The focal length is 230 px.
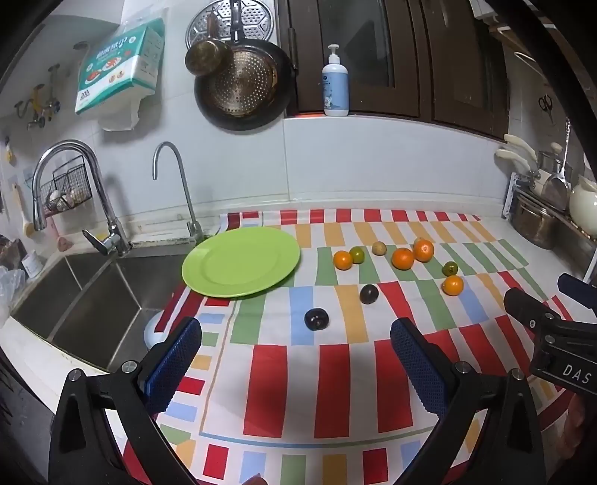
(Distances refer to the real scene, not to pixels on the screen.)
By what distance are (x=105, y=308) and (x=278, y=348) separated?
539 mm

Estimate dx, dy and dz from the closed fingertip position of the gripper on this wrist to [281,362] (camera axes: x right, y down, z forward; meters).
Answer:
(-0.016, 0.091, 0.114)

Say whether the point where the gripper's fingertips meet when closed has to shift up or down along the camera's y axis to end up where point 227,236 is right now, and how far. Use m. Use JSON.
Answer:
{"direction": "up", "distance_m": 0.072}

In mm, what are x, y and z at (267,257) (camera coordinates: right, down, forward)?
(-52, 7, 419)

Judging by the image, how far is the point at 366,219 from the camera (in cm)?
54.1

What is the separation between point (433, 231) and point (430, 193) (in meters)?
0.134

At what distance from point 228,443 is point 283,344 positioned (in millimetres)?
139

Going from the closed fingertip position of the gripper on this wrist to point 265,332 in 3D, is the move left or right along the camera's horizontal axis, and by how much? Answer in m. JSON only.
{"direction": "left", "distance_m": 0.040}

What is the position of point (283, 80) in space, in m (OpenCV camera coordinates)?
(-0.026, -0.358, 0.373)

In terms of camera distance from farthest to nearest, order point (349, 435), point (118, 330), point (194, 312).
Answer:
point (118, 330) → point (194, 312) → point (349, 435)

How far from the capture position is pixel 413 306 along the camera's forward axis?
297mm

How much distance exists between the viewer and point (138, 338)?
1.652 ft

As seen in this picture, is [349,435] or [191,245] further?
[191,245]

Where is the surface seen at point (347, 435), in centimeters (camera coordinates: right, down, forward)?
(4.9, 17.3, 16.4)

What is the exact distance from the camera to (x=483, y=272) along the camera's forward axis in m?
0.336

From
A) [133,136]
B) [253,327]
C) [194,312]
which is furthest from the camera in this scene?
[133,136]

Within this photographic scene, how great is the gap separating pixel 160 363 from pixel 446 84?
786 millimetres

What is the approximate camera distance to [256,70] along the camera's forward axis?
1.150 ft

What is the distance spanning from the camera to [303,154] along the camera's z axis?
499 mm

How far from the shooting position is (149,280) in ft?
1.784

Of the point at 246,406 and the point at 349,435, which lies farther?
the point at 246,406

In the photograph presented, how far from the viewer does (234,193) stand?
1.810ft

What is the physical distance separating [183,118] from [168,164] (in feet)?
0.428

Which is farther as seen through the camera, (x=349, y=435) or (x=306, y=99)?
(x=306, y=99)

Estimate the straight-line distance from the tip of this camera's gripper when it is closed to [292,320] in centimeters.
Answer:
17.6

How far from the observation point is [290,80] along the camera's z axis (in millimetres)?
385

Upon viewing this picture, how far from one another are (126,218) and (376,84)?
2.721 feet
